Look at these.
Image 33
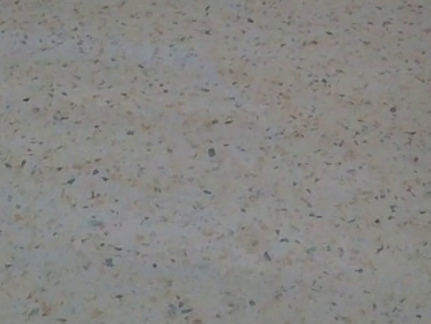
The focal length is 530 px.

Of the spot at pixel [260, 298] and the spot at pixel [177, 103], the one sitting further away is the spot at pixel [177, 103].
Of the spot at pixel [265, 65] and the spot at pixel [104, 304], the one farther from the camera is the spot at pixel [265, 65].
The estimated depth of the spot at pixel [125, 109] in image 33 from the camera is 25 cm.
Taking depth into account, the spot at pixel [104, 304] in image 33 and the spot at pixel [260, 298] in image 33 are 6 cm apart.
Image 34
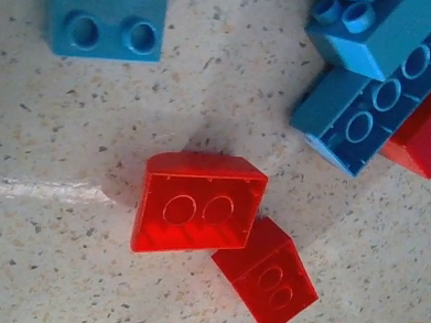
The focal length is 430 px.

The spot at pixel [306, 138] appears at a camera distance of 18 cm.
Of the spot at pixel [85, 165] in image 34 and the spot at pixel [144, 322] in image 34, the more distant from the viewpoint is the spot at pixel [144, 322] in image 34.
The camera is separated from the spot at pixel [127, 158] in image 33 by 23 cm.
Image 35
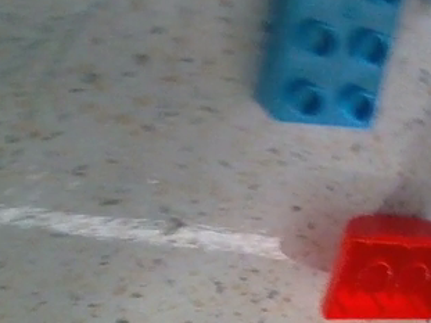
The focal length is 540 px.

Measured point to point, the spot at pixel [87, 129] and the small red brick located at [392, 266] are 11 cm apart.
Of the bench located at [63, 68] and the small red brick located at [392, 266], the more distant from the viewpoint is the small red brick.
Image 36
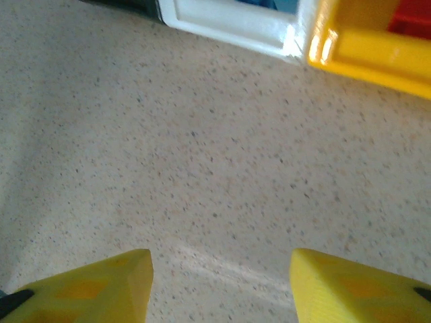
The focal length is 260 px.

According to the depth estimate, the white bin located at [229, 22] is 18 cm from the camera.
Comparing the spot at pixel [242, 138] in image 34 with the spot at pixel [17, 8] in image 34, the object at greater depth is the spot at pixel [242, 138] in image 34.
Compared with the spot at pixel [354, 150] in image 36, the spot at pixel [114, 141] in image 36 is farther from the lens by 9 cm.
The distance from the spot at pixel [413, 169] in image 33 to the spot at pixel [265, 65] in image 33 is 9 cm.
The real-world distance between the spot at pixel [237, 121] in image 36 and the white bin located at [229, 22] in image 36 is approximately 7 cm.
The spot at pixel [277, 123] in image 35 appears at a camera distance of 17 cm.
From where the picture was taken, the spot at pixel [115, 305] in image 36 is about 6 cm away.
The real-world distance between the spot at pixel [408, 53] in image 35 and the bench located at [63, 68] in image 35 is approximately 10 cm.
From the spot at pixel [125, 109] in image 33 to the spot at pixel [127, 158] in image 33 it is 3 cm.
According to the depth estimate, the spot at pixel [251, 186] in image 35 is 18 cm from the camera.
